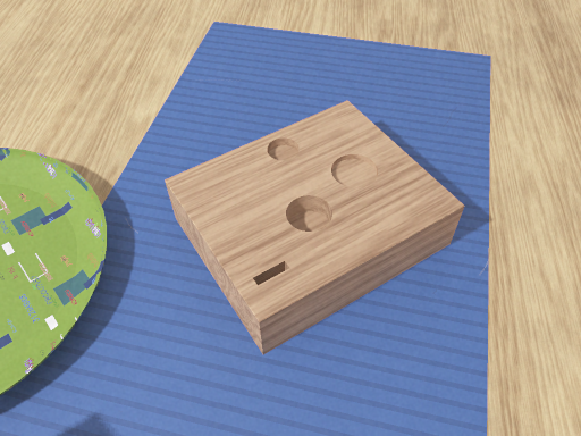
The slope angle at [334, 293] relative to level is 90 degrees.
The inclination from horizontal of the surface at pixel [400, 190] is 0 degrees.
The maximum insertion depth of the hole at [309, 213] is 1.6cm.
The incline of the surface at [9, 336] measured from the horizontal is 0 degrees.
